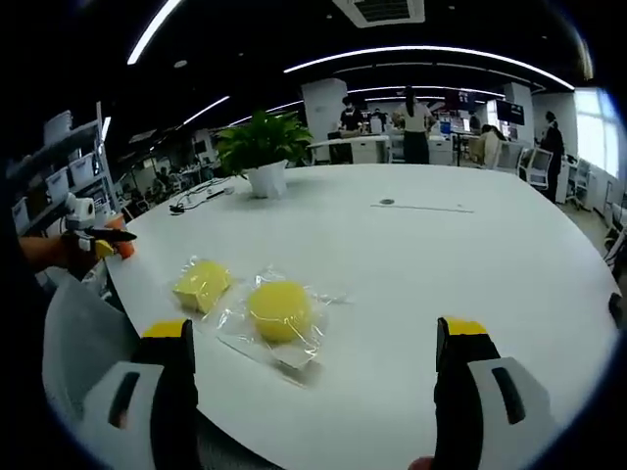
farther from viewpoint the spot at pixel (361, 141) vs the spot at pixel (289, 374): The spot at pixel (361, 141).
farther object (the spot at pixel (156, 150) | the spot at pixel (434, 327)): The spot at pixel (156, 150).
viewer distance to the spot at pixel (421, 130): 219 centimetres.
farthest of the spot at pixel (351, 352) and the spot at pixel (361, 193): The spot at pixel (361, 193).
